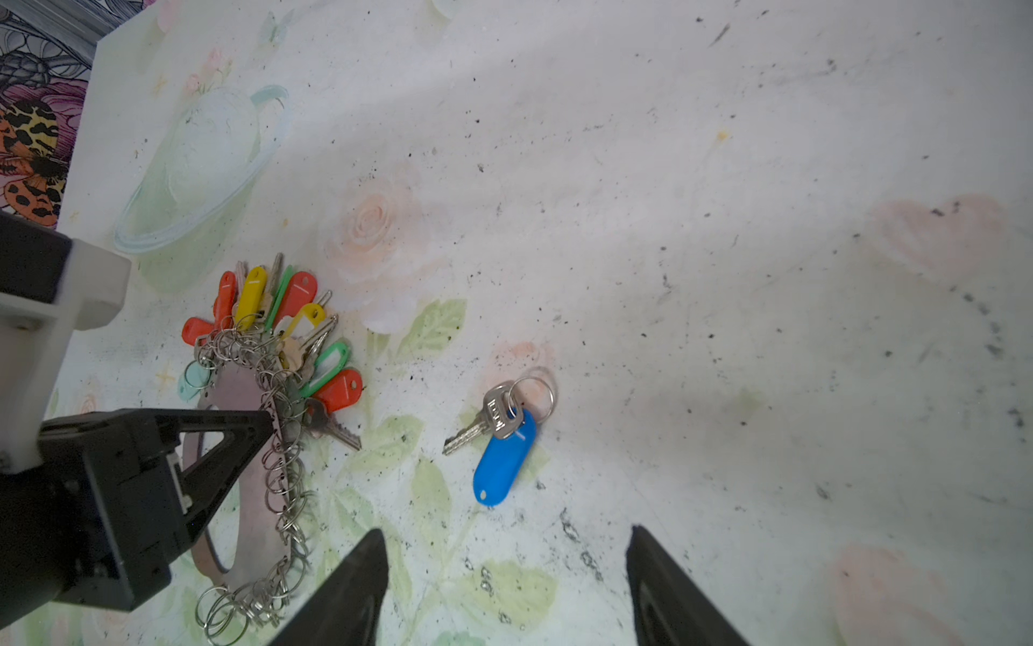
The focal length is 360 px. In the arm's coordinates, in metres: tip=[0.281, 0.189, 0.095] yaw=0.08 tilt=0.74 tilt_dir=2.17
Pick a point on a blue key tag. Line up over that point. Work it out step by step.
Blue key tag: pixel (507, 451)
Where the gripper would land: (577, 482)
Error right in the picture ≈ -0.033 m
Error up in the picture ≈ 0.013 m
Picture right, in the arm's axes = (cos(yaw), sin(yaw)) = (cos(0.08), sin(0.08)) = (0.997, 0.080)
Picture up, in the arm's axes = (-sin(yaw), cos(yaw)) = (-0.080, 0.997)
Move = error right × picture right + error up × picture up = -0.033 × (0.997, 0.080) + 0.013 × (-0.080, 0.997) = (-0.034, 0.010) m
Target = tip + move = (0.281, 0.189) + (-0.034, 0.010) = (0.247, 0.199) m
Length of the move = √((-0.034)² + 0.010²) = 0.035 m
Lined up already (within 0.02 m)? 0.035 ≥ 0.02, so no
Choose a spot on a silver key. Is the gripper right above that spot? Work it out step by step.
Silver key: pixel (320, 422)
Where the gripper would land: (577, 482)
Error right in the picture ≈ -0.169 m
Error up in the picture ≈ 0.024 m
Picture right, in the arm's axes = (cos(yaw), sin(yaw)) = (cos(0.08), sin(0.08)) = (0.997, 0.080)
Picture up, in the arm's axes = (-sin(yaw), cos(yaw)) = (-0.080, 0.997)
Move = error right × picture right + error up × picture up = -0.169 × (0.997, 0.080) + 0.024 × (-0.080, 0.997) = (-0.170, 0.010) m
Target = tip + move = (0.281, 0.189) + (-0.170, 0.010) = (0.111, 0.199) m
Length of the move = √((-0.170)² + 0.010²) = 0.170 m
Lined up (within 0.02 m)? 0.170 ≥ 0.02, so no
